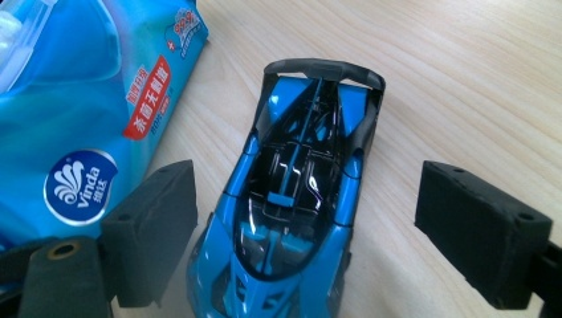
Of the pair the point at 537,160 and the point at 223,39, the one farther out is the point at 223,39.
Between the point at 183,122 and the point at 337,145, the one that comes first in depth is the point at 337,145.
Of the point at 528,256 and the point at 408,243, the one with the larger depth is the point at 408,243.
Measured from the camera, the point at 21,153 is 123 mm away.
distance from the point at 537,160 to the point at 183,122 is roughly 210 mm
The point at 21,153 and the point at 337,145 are 140 mm apart.
